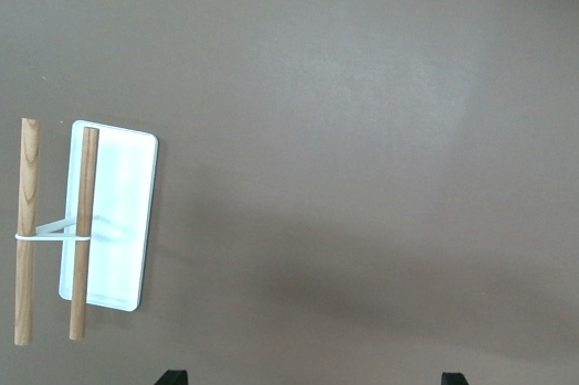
Input: Any rack in view? Yes or no?
Output: yes
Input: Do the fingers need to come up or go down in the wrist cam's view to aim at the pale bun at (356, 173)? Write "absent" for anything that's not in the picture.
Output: absent
